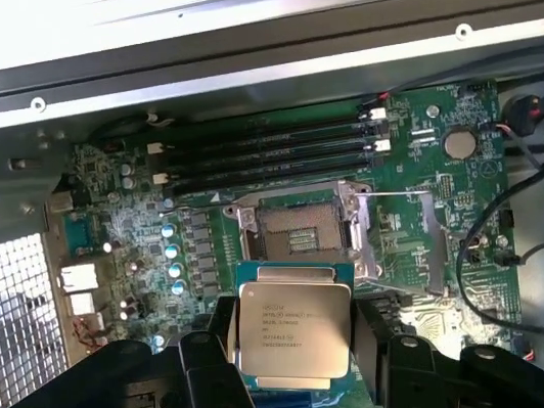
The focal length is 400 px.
The depth of the green motherboard @ [418, 129] is 0.277 m.
The socket @ [304, 229] is at a depth of 0.280 m.
From the camera, pixel [374, 111] is more distant than the CPU @ [293, 340] by 0.118 m.
